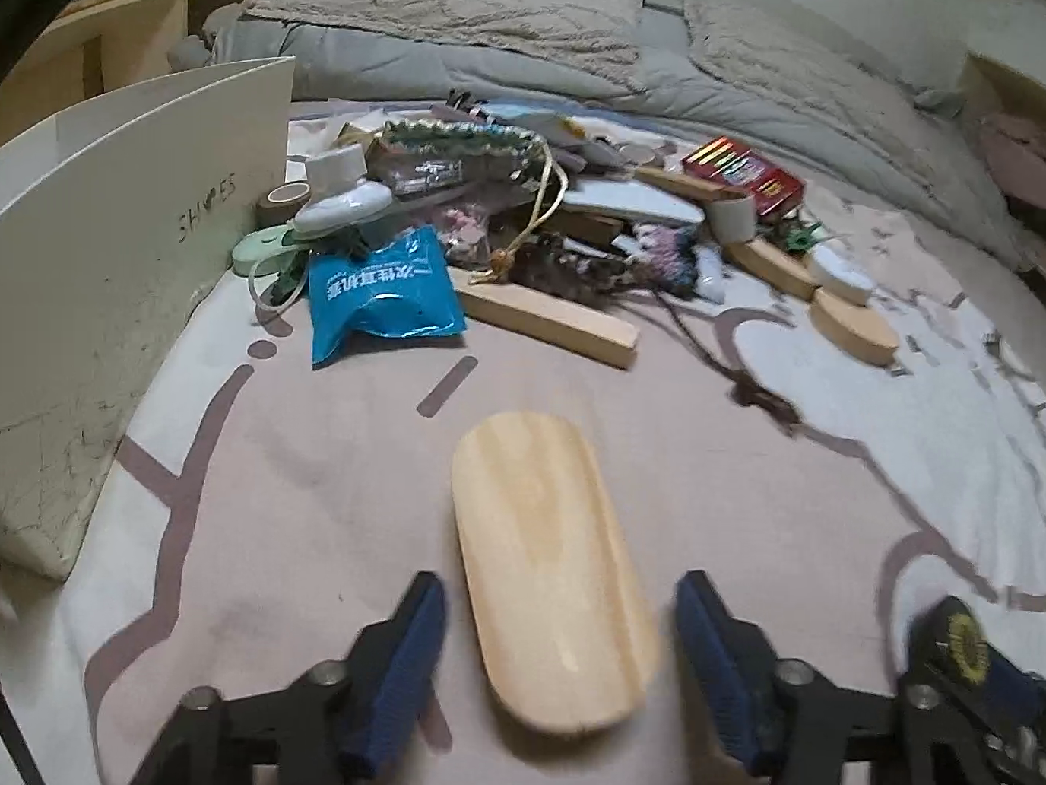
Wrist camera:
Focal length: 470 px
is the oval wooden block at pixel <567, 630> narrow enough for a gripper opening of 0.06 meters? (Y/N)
Y
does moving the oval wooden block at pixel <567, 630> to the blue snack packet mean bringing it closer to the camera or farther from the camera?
farther
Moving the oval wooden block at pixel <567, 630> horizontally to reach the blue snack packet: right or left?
left
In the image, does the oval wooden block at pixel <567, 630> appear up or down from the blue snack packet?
down
